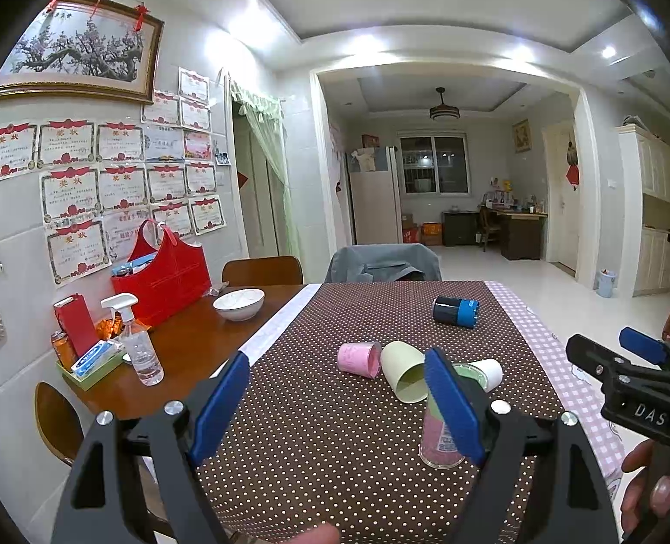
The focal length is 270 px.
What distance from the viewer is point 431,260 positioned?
1123 millimetres

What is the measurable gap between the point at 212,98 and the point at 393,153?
294.6cm

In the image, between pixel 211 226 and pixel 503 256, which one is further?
pixel 503 256

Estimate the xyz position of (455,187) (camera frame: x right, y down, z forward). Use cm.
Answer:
(233.6, -166.0, 462.2)

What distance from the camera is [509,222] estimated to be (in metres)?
3.319

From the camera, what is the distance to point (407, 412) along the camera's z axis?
14.41 inches

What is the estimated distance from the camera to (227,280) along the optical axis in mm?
1279

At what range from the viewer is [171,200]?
1.110 metres

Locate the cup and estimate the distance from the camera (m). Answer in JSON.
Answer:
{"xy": [438, 439], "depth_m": 0.238}

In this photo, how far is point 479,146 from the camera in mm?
4184

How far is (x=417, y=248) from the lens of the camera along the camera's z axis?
1.154 metres

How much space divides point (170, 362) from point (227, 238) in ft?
3.812

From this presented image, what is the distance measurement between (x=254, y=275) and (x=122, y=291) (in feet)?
2.103

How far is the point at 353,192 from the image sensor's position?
13.066 feet

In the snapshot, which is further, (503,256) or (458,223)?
(458,223)

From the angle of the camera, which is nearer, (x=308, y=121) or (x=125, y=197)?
(x=125, y=197)

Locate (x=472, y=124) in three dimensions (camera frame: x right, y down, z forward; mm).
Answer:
(2651, -2900, 4083)

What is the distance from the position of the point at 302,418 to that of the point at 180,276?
81.3 cm
